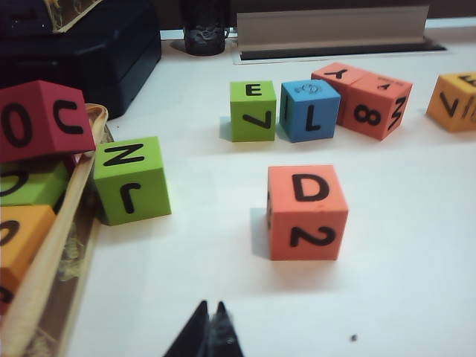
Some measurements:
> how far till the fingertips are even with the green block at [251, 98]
Roughly 11.4in.
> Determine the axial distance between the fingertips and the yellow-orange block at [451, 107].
Roughly 12.3in.
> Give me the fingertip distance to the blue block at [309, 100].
Roughly 11.5in.
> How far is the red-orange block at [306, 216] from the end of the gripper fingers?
Roughly 5.5in.
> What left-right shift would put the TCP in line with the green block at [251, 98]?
0.6in right.
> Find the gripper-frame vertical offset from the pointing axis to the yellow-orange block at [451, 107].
1.4in down.
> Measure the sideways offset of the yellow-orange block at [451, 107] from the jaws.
9.4in right.
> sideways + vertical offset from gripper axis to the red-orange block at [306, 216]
1.9in right; 2.0in down.
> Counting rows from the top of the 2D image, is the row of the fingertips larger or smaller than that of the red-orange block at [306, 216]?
Larger.
